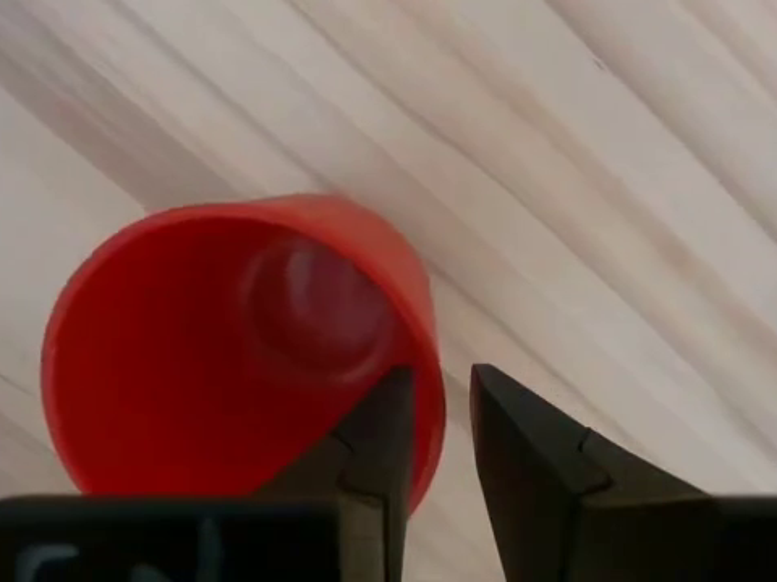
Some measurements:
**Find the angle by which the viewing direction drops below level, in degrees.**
77

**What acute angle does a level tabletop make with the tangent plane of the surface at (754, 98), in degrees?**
0

